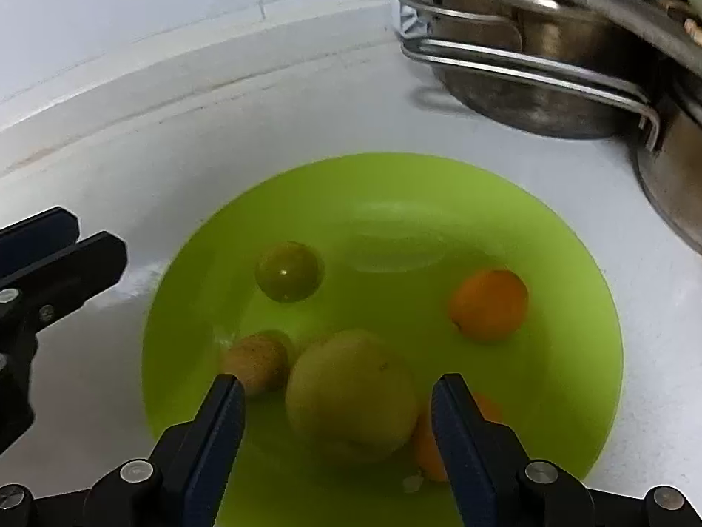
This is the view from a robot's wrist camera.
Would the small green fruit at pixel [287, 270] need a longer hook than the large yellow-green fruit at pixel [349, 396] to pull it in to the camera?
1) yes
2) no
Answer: 1)
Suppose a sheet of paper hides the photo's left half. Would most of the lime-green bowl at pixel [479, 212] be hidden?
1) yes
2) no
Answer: 2)
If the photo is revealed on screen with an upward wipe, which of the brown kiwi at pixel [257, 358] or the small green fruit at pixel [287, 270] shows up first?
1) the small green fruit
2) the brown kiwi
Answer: 2)
